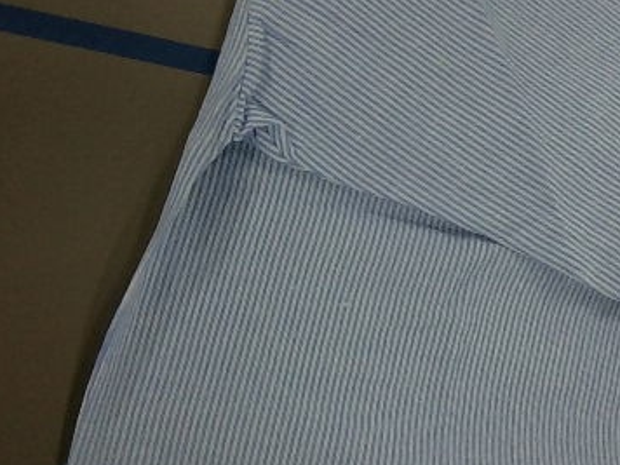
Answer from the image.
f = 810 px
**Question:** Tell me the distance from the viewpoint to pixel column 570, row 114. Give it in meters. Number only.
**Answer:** 0.317

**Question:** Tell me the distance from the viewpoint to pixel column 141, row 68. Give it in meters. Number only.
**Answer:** 0.298

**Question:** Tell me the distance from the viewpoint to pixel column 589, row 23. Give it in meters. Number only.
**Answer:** 0.325

